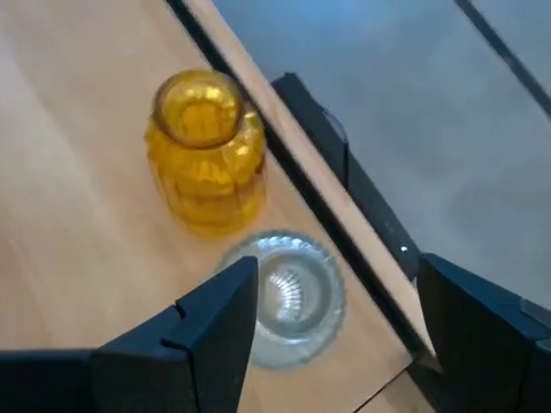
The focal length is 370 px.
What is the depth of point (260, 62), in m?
1.30
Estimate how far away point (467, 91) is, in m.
1.40
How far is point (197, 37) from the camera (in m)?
0.30
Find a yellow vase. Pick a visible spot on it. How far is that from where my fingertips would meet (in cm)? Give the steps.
Where the fingertips would meet: at (341, 271), depth ≈ 10.9 cm
Yellow vase: at (206, 143), depth ≈ 14.5 cm
Forward = object depth − fingertip depth = 14.5 − 10.9 = 3.6 cm
Right of the fingertips ≈ -4.9 cm
Down from the fingertips ≈ -4.3 cm
Distance = √(forward² + right² + down²) = √(3.6² + (-4.9)² + (-4.3)²) = 7.4 cm
